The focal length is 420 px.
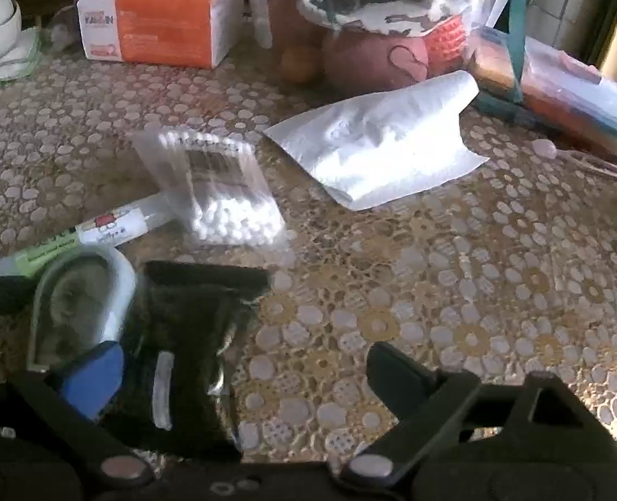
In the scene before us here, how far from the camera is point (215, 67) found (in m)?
0.332

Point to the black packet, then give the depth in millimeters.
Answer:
(191, 359), 142 millimeters

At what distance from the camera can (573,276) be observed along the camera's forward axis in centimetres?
23.0

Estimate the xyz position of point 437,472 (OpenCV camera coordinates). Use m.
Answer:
(0.020, 0.033, 0.055)

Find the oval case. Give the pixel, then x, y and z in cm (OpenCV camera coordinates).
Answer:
[78,303], at (-9.4, 2.2, 15.3)

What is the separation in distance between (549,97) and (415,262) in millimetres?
227

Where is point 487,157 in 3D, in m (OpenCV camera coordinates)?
(0.132, -0.067, 0.283)

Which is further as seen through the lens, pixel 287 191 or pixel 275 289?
pixel 287 191

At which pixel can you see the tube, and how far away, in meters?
[89, 236], 0.183 meters

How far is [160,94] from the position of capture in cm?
30.0

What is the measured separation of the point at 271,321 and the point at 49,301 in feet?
0.332

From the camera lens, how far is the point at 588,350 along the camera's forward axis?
0.197 meters

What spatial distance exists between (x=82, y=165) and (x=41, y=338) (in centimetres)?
13.3

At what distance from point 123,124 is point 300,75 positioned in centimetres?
14.3

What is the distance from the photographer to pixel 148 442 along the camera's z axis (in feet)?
0.415

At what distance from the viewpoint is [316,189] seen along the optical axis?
24.7cm

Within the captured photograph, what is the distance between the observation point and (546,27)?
3.870ft

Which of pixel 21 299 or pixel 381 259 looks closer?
pixel 21 299

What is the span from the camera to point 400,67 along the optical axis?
0.273m
